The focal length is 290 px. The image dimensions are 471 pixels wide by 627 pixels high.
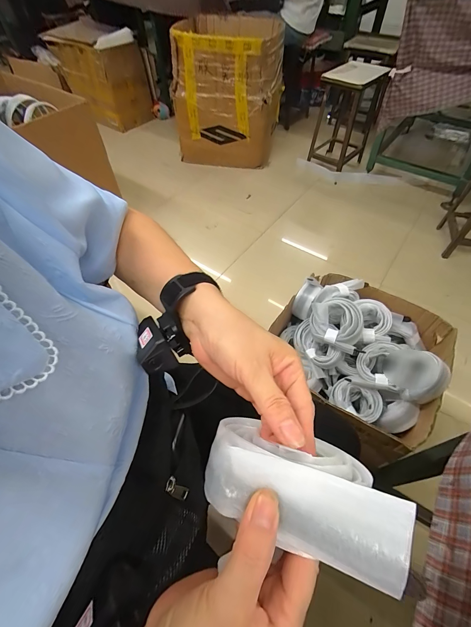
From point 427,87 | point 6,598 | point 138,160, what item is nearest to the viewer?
point 6,598

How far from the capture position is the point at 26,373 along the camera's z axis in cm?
17.8

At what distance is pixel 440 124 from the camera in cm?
205.8

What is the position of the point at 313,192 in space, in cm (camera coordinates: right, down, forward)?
(42.1, -65.1, 155.7)

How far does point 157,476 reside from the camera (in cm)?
27.1

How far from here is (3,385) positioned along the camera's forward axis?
6.51 inches

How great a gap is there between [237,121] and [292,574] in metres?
1.69

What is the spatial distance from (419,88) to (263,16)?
775 millimetres

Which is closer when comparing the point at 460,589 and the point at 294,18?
the point at 460,589

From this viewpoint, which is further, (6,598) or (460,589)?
(460,589)

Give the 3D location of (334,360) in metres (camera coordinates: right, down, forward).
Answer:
(0.239, 0.115, 0.699)

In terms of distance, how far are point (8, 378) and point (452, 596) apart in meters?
0.35

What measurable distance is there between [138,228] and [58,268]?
0.363 feet

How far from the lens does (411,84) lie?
129.2 centimetres

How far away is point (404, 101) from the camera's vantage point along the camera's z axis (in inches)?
52.16

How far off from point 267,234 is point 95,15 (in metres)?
1.74

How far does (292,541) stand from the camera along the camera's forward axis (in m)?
0.17

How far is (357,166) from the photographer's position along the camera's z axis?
5.819 feet

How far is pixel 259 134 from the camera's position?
1.52 m

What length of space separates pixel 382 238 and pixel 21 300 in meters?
1.60

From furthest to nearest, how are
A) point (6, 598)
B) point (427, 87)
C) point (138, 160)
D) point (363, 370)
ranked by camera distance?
point (138, 160) > point (427, 87) > point (363, 370) > point (6, 598)

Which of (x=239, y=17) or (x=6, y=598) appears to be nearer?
(x=6, y=598)

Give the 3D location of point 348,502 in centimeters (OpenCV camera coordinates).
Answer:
(6.6, 11.1, 16.9)
